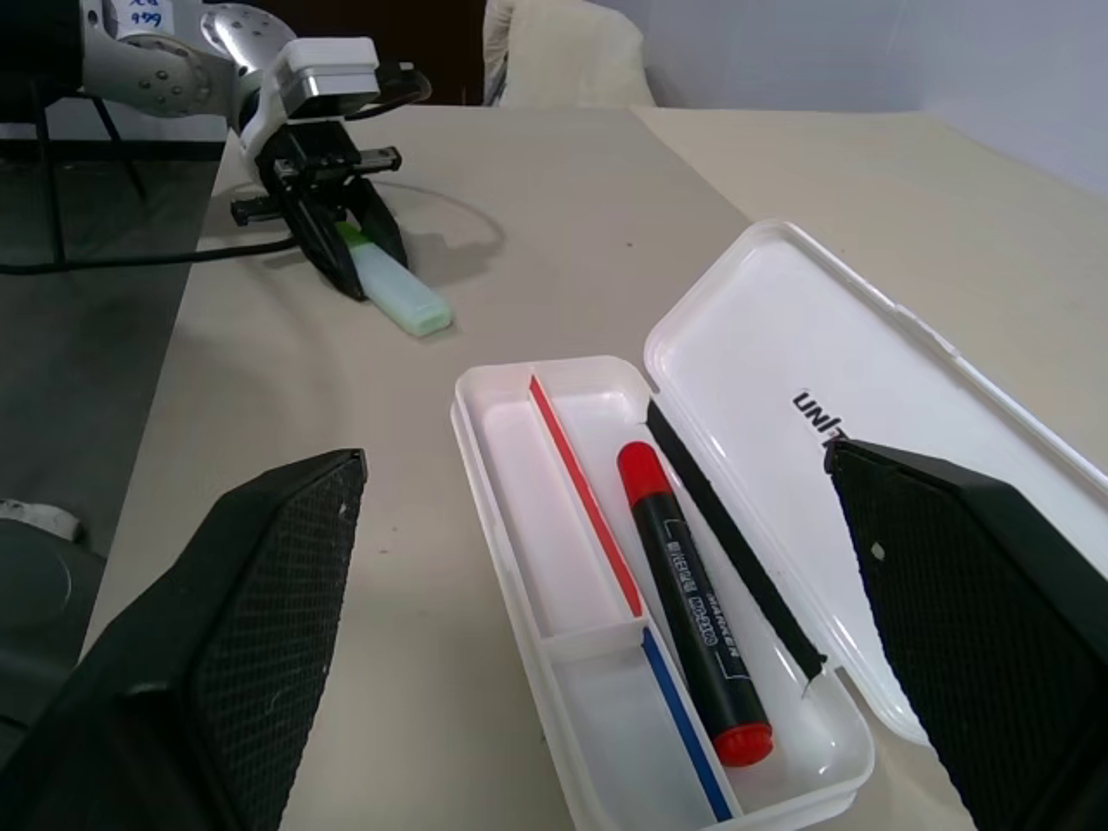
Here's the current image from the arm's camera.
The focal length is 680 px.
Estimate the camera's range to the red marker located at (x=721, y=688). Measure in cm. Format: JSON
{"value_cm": 20.5}

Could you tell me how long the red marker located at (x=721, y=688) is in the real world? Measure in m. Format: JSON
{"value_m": 0.128}

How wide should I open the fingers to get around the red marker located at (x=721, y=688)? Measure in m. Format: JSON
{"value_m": 0.018}

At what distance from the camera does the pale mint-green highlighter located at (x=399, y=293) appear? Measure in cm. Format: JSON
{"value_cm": 36.4}

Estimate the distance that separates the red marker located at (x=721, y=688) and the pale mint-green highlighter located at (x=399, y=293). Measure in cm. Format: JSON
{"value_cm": 25.5}

